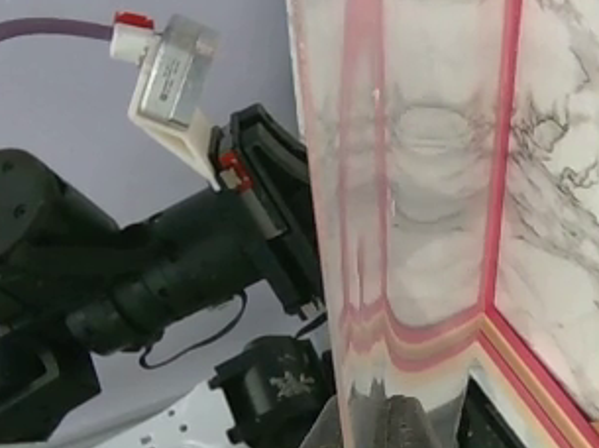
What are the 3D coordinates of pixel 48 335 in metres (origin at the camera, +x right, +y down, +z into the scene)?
(-0.129, 0.058, 0.416)

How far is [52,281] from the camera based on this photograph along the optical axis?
0.387 meters

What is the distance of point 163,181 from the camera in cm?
80.6

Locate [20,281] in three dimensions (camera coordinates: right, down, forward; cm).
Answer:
(-12.8, 2.8, 37.9)

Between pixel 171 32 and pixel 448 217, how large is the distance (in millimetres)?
177

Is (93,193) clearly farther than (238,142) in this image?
Yes

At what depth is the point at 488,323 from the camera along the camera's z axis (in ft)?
1.480

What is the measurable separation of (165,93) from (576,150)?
0.186 m

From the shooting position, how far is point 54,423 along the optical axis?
434 mm

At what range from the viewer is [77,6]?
688 millimetres

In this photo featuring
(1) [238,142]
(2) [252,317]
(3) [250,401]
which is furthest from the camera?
(2) [252,317]

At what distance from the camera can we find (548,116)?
13.80 inches

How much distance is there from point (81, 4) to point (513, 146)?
0.439 m

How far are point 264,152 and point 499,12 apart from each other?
0.436 ft

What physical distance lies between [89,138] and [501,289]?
45.5 cm

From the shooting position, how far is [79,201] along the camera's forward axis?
388 millimetres

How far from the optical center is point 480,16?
1.247 ft

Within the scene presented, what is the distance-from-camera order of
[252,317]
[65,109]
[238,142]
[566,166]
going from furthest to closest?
[252,317] > [65,109] > [238,142] > [566,166]

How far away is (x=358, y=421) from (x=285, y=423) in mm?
467

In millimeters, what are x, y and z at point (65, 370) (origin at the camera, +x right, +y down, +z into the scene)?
(-121, 77, 418)

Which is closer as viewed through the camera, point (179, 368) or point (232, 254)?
point (232, 254)

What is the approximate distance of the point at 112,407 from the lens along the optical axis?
94.4cm
